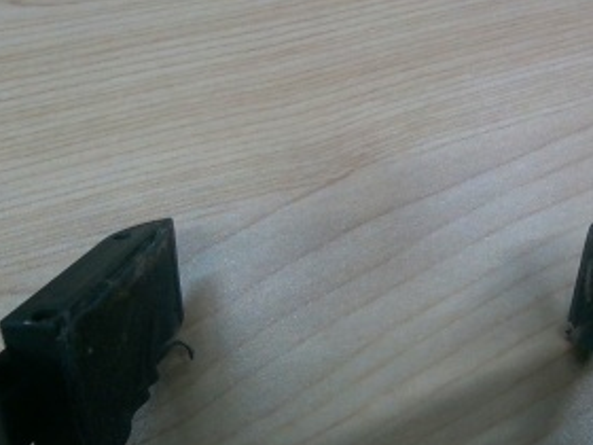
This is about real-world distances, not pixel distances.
From pixel (234,282) to pixel (70,75) it is 8 centimetres.
As far as I can tell, pixel (462,136) is 12 centimetres from the camera.
Pixel (70,75) appears at a camera distance of 14 centimetres.
Measured from the camera, pixel (469,77) is 13 centimetres away.
Pixel (348,20) has a depth from the camera of 14 centimetres.
